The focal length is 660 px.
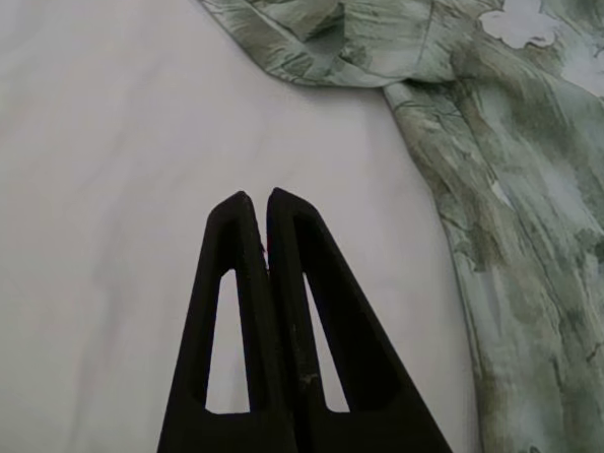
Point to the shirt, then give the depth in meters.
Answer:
[568,122], 0.330 meters

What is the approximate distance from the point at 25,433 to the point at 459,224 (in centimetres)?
20.2

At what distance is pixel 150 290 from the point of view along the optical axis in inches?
11.08

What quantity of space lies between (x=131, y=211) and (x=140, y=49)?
0.09 meters

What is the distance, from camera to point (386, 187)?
310 mm

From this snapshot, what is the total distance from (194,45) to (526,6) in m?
0.17

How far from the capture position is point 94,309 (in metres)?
0.28

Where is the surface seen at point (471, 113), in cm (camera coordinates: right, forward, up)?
(7.8, 32.7, 5.3)

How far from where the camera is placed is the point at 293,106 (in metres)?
0.33

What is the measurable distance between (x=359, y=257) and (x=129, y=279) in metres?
0.10

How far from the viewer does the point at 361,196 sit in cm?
30.8

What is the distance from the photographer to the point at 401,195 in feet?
1.01

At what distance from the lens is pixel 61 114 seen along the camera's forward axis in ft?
1.02

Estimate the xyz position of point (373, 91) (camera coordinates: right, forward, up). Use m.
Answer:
(0.034, 0.335, 0.066)

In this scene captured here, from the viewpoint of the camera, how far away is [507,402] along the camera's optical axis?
272mm
